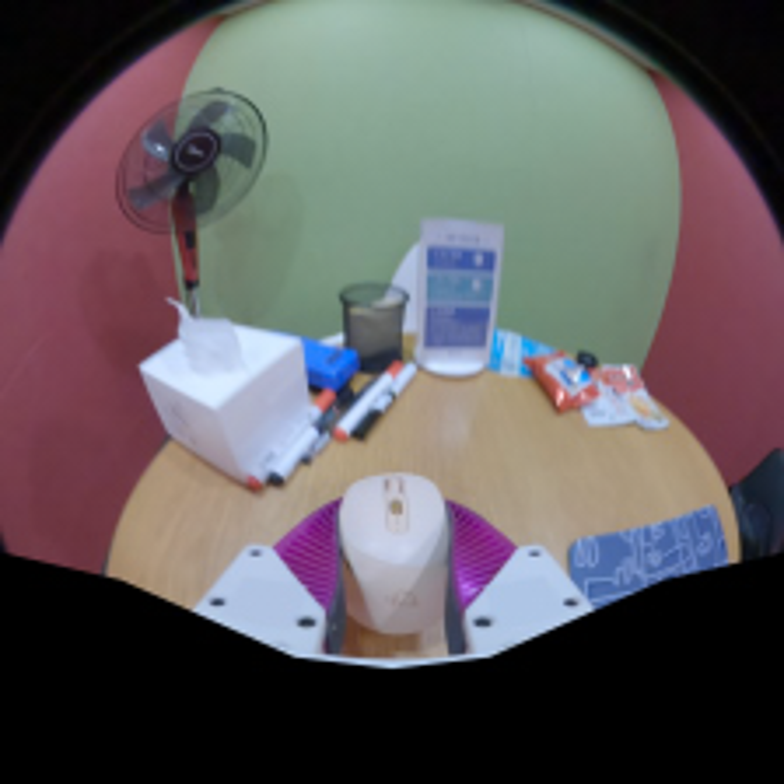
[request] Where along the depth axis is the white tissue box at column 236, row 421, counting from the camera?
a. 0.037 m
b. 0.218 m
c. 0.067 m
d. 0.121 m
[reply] b. 0.218 m
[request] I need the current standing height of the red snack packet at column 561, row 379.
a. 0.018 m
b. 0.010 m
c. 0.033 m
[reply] c. 0.033 m
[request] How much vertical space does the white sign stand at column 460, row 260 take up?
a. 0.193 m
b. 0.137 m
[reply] a. 0.193 m
